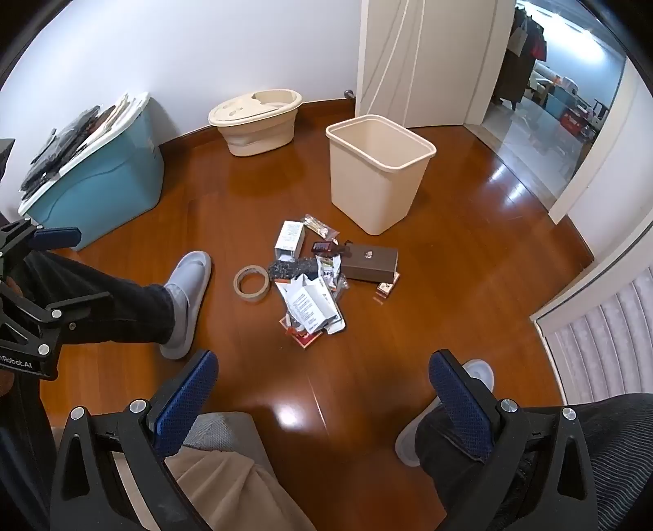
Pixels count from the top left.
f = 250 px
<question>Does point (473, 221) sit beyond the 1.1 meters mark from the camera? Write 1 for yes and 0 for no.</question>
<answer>0</answer>
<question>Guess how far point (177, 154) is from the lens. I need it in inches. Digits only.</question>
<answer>38.1</answer>
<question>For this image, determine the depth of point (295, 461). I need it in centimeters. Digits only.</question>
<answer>43.4</answer>
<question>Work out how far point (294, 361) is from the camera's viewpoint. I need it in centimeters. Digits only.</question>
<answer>54.5</answer>
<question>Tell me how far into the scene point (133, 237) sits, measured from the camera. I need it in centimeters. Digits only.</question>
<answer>72.2</answer>
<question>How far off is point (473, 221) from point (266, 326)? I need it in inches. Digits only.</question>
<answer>29.5</answer>
